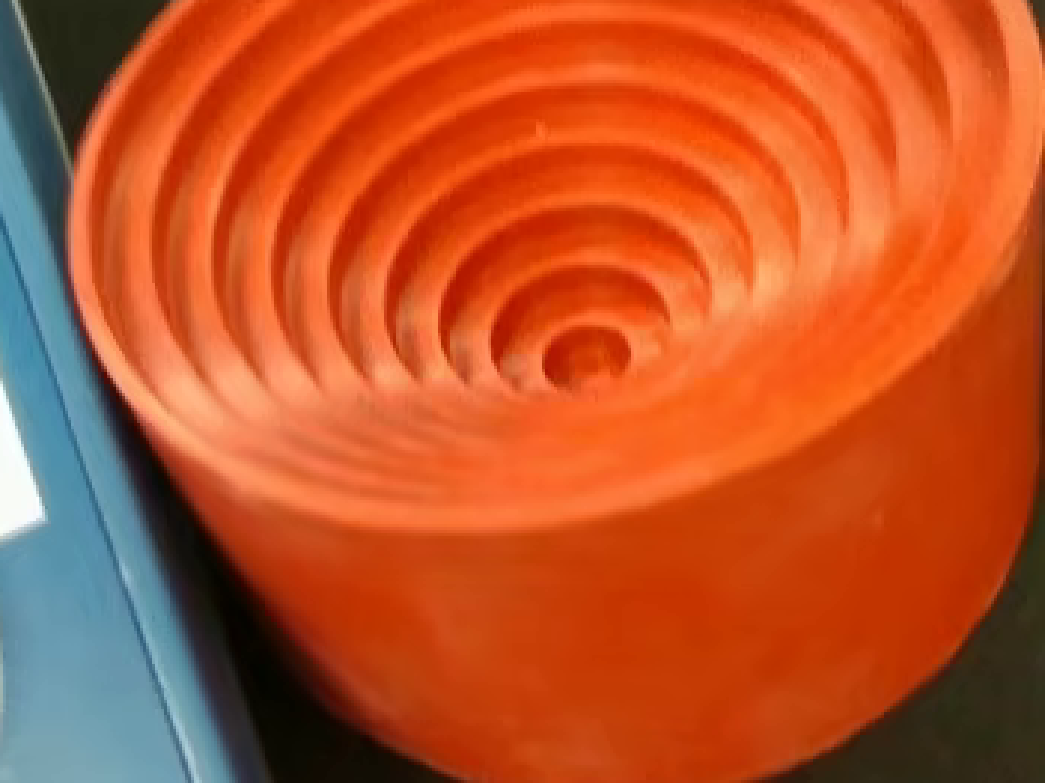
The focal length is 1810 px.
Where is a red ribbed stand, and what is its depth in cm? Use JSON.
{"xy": [561, 269], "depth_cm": 20.2}
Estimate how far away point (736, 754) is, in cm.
17.3
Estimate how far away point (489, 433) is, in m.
0.167
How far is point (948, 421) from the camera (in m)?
0.155
